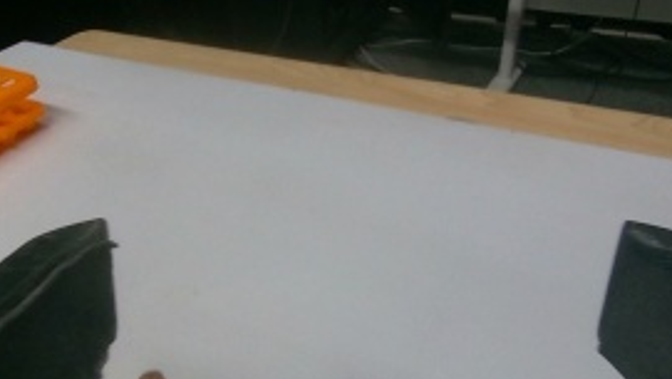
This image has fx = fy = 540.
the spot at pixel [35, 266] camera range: 67 mm
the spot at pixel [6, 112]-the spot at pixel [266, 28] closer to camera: The spot at pixel [6, 112]
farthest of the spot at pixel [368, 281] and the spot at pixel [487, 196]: The spot at pixel [487, 196]
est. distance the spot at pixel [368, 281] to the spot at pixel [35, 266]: 257 mm
